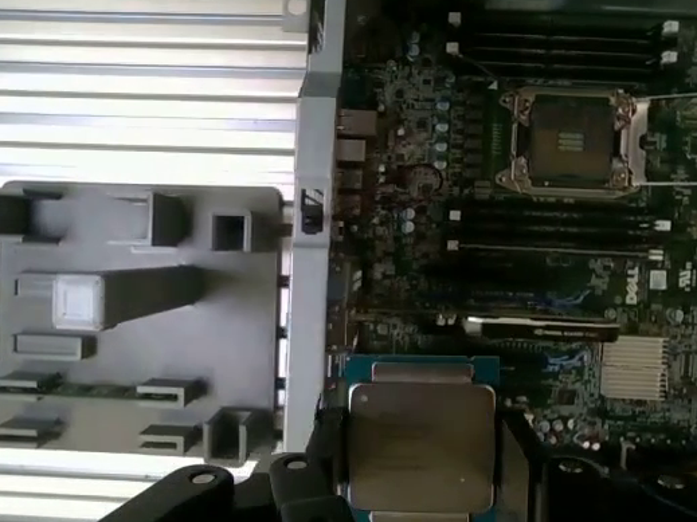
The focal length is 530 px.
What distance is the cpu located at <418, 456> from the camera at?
About 6.0 in.

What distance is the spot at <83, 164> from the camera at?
About 16.7 in.

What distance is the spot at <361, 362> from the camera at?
About 6.3 in.

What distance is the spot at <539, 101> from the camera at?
About 14.5 in.

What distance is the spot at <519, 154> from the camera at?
About 14.5 in.

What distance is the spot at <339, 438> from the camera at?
About 5.5 in.

